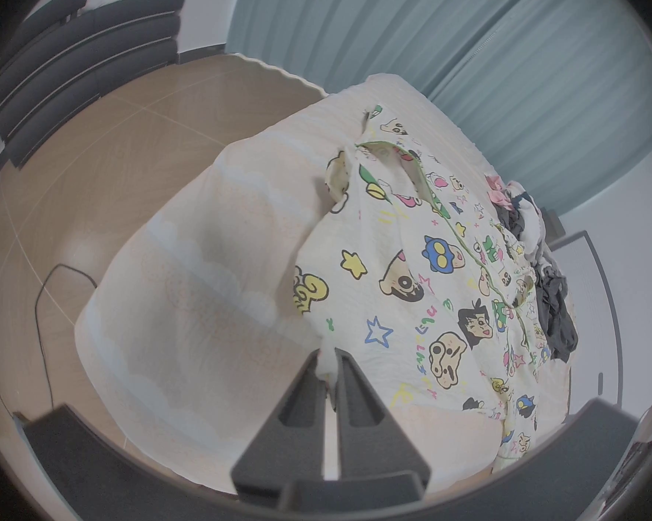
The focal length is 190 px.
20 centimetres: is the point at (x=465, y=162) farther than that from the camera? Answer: Yes
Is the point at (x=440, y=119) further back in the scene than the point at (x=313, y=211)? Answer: Yes
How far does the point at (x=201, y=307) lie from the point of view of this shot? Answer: 9.5 centimetres
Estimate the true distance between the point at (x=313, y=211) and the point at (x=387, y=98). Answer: 53.5 centimetres
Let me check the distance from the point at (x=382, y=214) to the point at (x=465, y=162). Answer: 62.7 centimetres
